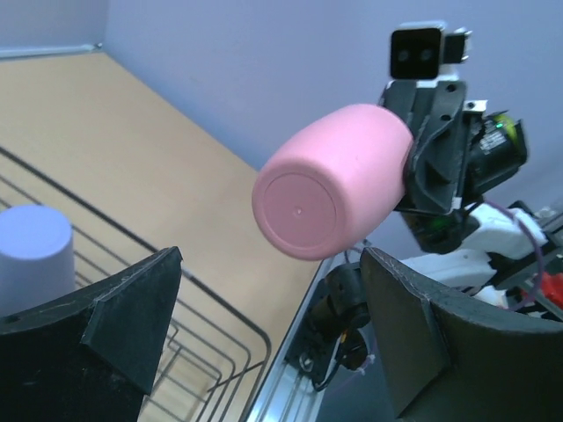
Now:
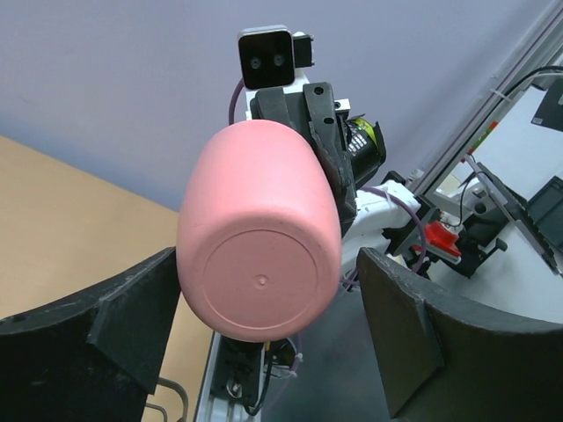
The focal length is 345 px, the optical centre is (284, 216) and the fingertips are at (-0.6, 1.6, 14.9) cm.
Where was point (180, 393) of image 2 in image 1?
[266, 341]
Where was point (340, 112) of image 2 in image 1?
[472, 112]
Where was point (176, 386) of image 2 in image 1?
[263, 334]
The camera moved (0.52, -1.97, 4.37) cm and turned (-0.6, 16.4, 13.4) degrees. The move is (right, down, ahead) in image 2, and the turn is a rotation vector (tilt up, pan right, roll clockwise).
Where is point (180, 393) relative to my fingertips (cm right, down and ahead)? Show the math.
Same point in image 1: (266, 341)
Lens distortion: small
With the camera's turn undone = (266, 341) rotated by (0.6, -16.4, -13.4) degrees = (195, 355)
Parallax in y = 355 - 393 = -38 px
Pixels from centre = 355 - 216 = 139 px
Depth = (focal length × move down - pixels from centre × move ahead) / parallax = (345 × (-1.97) - 139 × 4.37) / (-38) = (-679.65 - 607.43) / (-38) = -1287.08 / (-38) = 33.9 cm
Right of the camera ≈ -10.3 cm
Down from the camera ≈ 17.6 cm
From the fingertips = (right, down, depth) - fingertips = (-10.3, 17.6, 33.9) - (-0.6, 1.6, 14.9) = (-9.7, 16.0, 19.0) cm
Would the fingertips close on that exact spot? no
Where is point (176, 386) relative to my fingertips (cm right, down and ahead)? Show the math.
Same point in image 1: (263, 334)
Lens distortion: small
With the camera's turn undone = (263, 334) rotated by (0.6, -16.4, -13.4) degrees = (190, 349)
Parallax in y = 349 - 386 = -37 px
Pixels from centre = 349 - 216 = 133 px
Depth = (focal length × move down - pixels from centre × move ahead) / parallax = (345 × (-1.97) - 133 × 4.37) / (-37) = (-679.65 - 581.21) / (-37) = -1260.86 / (-37) = 34.1 cm
Right of the camera ≈ -10.8 cm
Down from the camera ≈ 17.0 cm
From the fingertips = (right, down, depth) - fingertips = (-10.8, 17.0, 34.1) - (-0.6, 1.6, 14.9) = (-10.2, 15.4, 19.2) cm
Would the fingertips close on that exact spot? no
